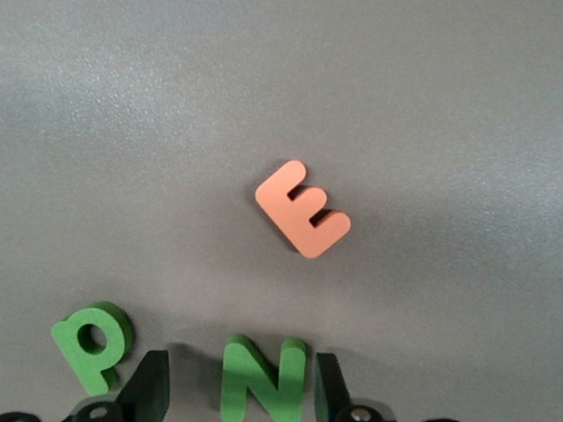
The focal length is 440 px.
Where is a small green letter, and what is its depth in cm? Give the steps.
Location: (92, 360)
Opposite edges: (70, 364), (132, 327)
Apparent size = √((132 − 70)² + (364 − 327)²) = 72 px
True size ≈ 2.6 cm
Distance from the camera = focal length × true size ÷ apparent size = 440 × 2.6 ÷ 72 = 15.9 cm
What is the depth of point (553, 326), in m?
0.161
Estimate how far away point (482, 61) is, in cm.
14.9
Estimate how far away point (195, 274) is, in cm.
16.1
